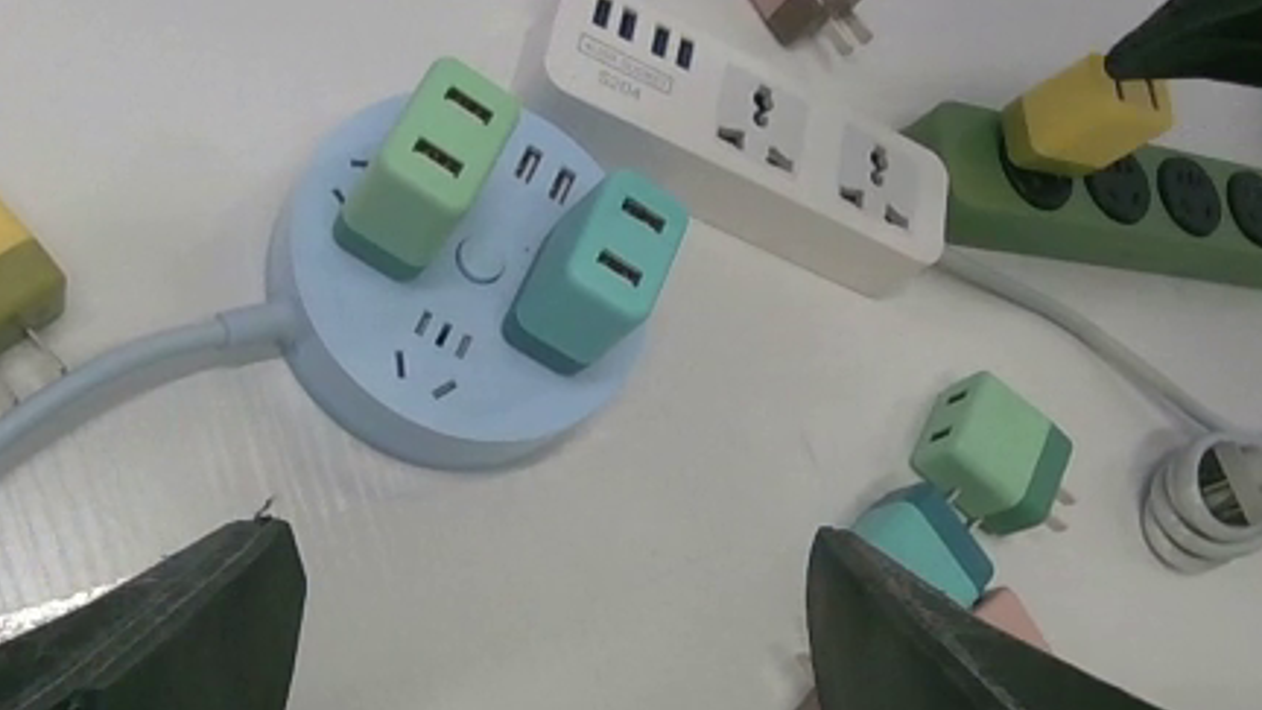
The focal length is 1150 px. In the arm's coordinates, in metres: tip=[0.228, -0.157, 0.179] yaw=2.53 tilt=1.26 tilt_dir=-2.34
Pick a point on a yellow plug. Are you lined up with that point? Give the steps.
Yellow plug: pixel (1085, 115)
Where the gripper would land if it went straight down: (289, 670)
Gap right in the image ≈ 0.244 m
Gap up in the image ≈ 0.198 m
Image right, in the arm's axes = (cos(yaw), sin(yaw)) = (cos(2.53), sin(2.53)) = (-0.819, 0.574)
Image up, in the arm's axes = (-sin(yaw), cos(yaw)) = (-0.574, -0.819)
Move = gap right * image right + gap up * image up = 0.244 * (-0.819, 0.574) + 0.198 * (-0.574, -0.819) = (-0.313, -0.022) m
New position = tip + move = (0.228, -0.157) + (-0.313, -0.022) = (-0.085, -0.179) m
Distance to move = sqrt((-0.313)^2 + (-0.022)^2) = 0.314 m
Lined up (within 0.02 m)? 0.314 >= 0.02, so no
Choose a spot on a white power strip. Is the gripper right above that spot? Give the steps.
White power strip: pixel (825, 188)
Where the gripper would land if it went straight down: (289, 670)
Gap right in the image ≈ 0.157 m
Gap up in the image ≈ 0.165 m
Image right, in the arm's axes = (cos(yaw), sin(yaw)) = (cos(2.53), sin(2.53)) = (-0.819, 0.574)
Image up, in the arm's axes = (-sin(yaw), cos(yaw)) = (-0.574, -0.819)
Move = gap right * image right + gap up * image up = 0.157 * (-0.819, 0.574) + 0.165 * (-0.574, -0.819) = (-0.223, -0.045) m
New position = tip + move = (0.228, -0.157) + (-0.223, -0.045) = (0.005, -0.202) m
Distance to move = sqrt((-0.223)^2 + (-0.045)^2) = 0.227 m
Lined up (within 0.02 m)? 0.227 >= 0.02, so no
